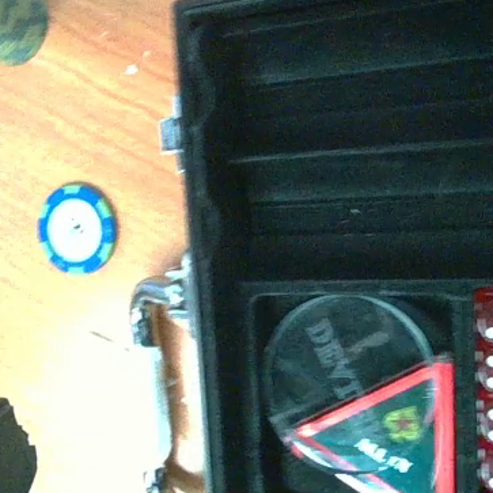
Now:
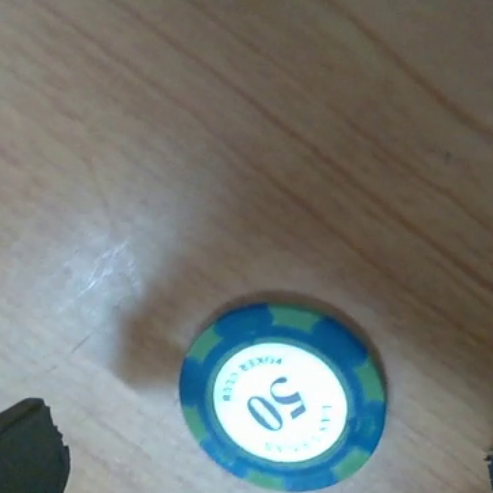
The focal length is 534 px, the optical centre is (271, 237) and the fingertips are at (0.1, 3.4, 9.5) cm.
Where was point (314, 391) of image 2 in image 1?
[85, 219]
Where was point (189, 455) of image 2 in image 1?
[47, 270]
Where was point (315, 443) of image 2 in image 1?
[90, 245]
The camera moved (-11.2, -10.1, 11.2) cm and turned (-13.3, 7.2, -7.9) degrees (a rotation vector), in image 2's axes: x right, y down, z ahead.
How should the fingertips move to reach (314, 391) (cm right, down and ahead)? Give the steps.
Match in image 1: (85, 219)
Lens distortion: small
With the camera's turn undone = (85, 219) rotated by (13.3, -7.2, 7.9) degrees = (10, 54)
Disparity in y = 54 - 391 = -337 px
Pixels from centre = 54 - 237 = -183 px
Depth = (focal length * move down - pixels from centre * move ahead) / disparity = (534 * (-10.1) - (-183) * 11.2) / (-337) = (-5393.4 - (-2049.6)) / (-337) = -3343.8 / (-337) = 9.9 cm
Right of the camera = (x - centre x) * depth / focal length = (314 - 271) * 9.9 / 534 = 0.8 cm
Down from the camera = (y - centre y) * depth / focal length = (391 - 237) * 9.9 / 534 = 2.9 cm
Offset = (right, down, depth) - fingertips = (0.8, 2.9, 9.9) - (0.1, 3.4, 9.5) = (0.7, -0.5, 0.4) cm
Between the fingers? maybe
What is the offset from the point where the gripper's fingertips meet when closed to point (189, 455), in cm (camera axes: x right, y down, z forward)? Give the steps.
Match in image 1: (47, 270)
Lens distortion: small
With the camera's turn undone = (47, 270) rotated by (13.3, -7.2, 7.9) degrees = (-36, 104)
Disparity in y = 104 - 455 = -351 px
Pixels from centre = 104 - 237 = -133 px
Depth = (focal length * move down - pixels from centre * move ahead) / disparity = (534 * (-10.1) - (-133) * 11.2) / (-351) = (-5393.4 - (-1489.6)) / (-351) = -3903.8 / (-351) = 11.1 cm
Right of the camera = (x - centre x) * depth / focal length = (189 - 271) * 11.1 / 534 = -1.7 cm
Down from the camera = (y - centre y) * depth / focal length = (455 - 237) * 11.1 / 534 = 4.5 cm
Offset = (right, down, depth) - fingertips = (-1.7, 4.5, 11.1) - (0.1, 3.4, 9.5) = (-1.8, 1.1, 1.6) cm
Between the fingers? maybe
